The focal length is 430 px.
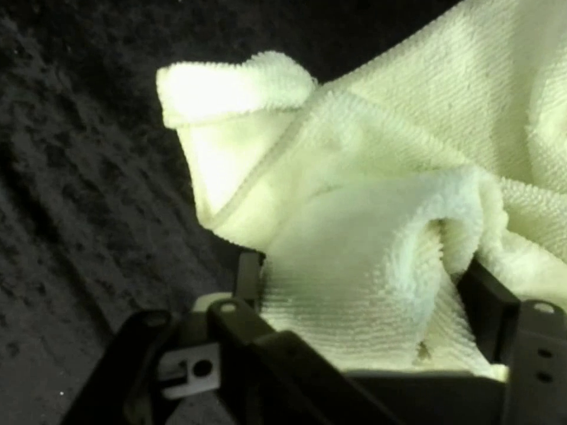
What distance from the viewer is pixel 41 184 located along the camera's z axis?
0.19 m

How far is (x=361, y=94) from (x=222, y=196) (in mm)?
63

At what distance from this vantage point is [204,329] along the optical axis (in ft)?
0.39

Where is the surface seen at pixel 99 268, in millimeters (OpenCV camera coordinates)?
(-85, 26, 199)

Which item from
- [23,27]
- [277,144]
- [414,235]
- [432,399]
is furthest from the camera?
[23,27]

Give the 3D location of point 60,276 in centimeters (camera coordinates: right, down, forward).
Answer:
(-10.5, 3.0, 20.1)

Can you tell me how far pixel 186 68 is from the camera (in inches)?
5.67

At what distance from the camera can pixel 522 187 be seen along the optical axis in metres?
0.14

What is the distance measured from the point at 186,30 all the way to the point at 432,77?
95mm

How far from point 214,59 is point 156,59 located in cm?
2.3

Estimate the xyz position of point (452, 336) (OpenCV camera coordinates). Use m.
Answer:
(0.052, 0.039, 0.135)

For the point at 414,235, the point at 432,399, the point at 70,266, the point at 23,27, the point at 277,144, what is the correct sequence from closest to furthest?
the point at 432,399
the point at 414,235
the point at 277,144
the point at 23,27
the point at 70,266

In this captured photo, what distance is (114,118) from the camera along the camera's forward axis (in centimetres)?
18.0

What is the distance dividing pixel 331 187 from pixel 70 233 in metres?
0.12

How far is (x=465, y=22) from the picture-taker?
0.15 meters

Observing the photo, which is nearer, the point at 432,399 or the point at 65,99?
the point at 432,399

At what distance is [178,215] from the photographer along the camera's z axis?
0.627ft

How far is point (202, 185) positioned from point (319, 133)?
0.05 metres

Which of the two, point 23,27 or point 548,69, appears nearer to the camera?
point 548,69

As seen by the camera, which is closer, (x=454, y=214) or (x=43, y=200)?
(x=454, y=214)

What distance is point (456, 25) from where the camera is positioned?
0.15m

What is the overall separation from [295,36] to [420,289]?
0.348ft

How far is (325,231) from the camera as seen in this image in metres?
0.14
